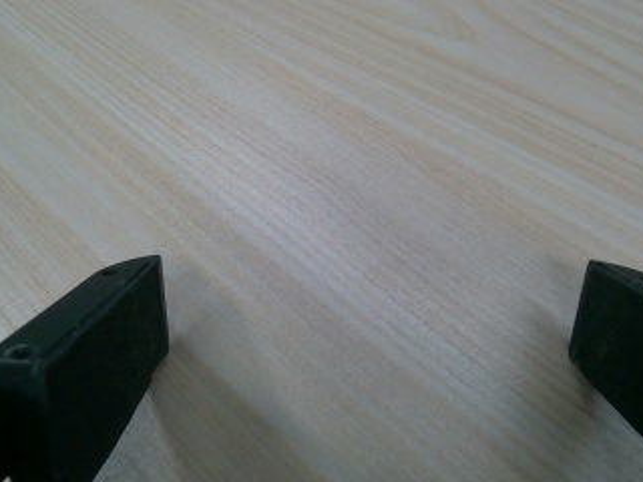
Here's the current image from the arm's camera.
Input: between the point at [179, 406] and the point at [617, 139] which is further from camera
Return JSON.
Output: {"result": "point at [617, 139]"}
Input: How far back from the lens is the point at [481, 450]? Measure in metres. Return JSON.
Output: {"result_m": 0.088}
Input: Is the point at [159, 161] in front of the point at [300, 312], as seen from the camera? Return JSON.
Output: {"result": false}
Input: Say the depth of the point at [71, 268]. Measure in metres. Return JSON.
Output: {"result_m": 0.108}
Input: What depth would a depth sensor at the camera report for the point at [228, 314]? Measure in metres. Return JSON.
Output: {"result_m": 0.102}
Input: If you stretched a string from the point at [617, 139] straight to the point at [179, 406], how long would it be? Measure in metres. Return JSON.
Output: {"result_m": 0.138}
